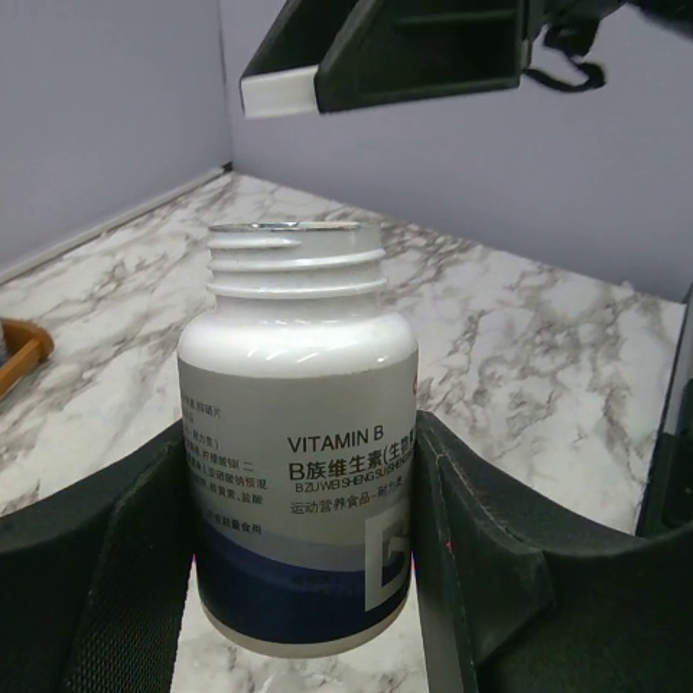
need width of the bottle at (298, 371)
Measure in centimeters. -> 4.5 centimetres
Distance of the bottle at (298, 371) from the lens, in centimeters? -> 9.8 centimetres
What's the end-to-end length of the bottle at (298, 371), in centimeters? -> 8.4 centimetres
